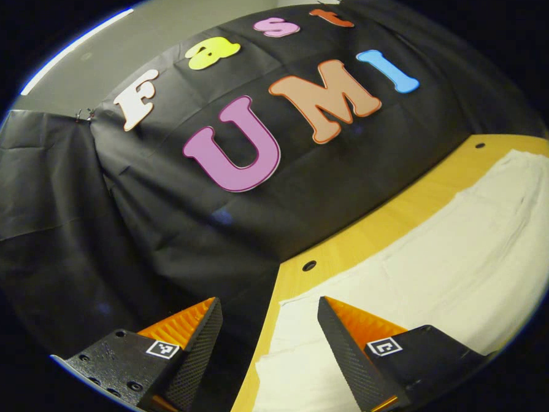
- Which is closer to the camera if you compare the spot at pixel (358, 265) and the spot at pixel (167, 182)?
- The spot at pixel (358, 265).
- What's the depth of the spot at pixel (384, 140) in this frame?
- 59.7 centimeters.
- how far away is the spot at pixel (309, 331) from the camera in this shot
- 32.9 centimeters.
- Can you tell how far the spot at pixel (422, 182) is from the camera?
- 58.5 centimeters.
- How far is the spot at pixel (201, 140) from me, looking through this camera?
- 62.4 centimeters.
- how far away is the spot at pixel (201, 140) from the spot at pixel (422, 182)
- 82.8 centimeters.
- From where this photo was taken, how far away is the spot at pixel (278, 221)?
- 70.6 centimeters.
